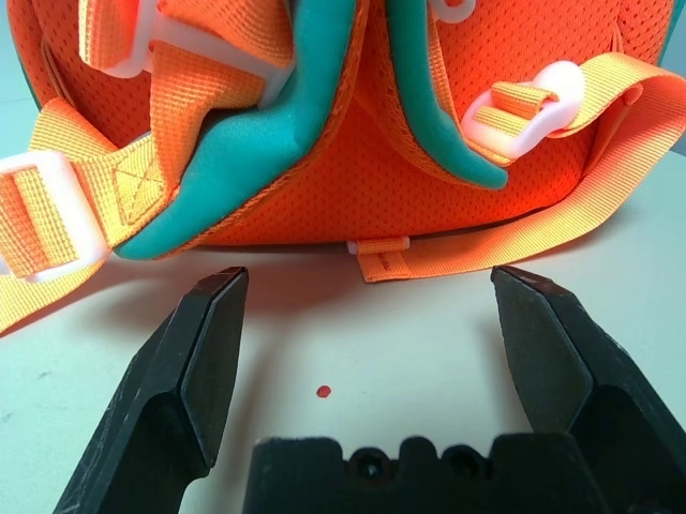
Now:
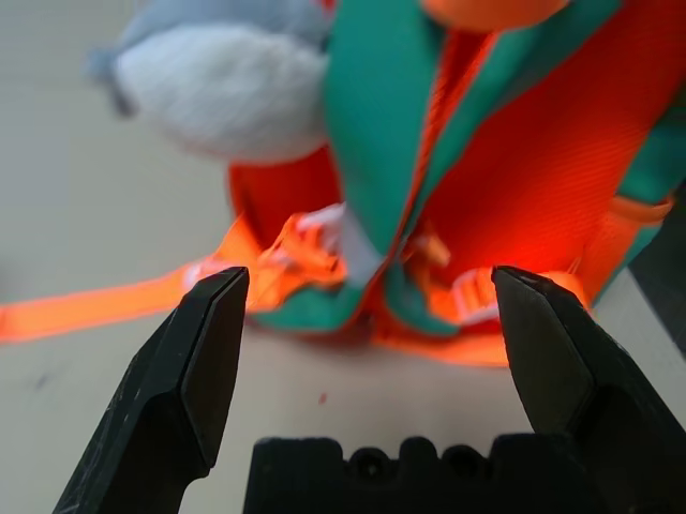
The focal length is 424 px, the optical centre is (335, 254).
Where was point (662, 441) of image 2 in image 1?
on the gripper
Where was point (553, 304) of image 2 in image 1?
on the gripper
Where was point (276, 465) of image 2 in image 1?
on the gripper
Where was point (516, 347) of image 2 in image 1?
on the gripper
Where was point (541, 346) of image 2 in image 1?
on the gripper
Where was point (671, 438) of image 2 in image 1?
on the gripper
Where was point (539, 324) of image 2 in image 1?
on the gripper
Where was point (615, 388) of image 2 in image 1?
on the gripper
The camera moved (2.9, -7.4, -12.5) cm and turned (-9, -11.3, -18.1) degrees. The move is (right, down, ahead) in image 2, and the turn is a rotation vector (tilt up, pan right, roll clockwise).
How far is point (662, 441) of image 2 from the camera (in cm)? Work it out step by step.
In image 1: it moves with the camera, so can't triangulate
Depth by eye ~ 6.3 cm
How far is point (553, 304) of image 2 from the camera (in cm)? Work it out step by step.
In image 1: it moves with the camera, so can't triangulate
Depth by eye ~ 9.3 cm
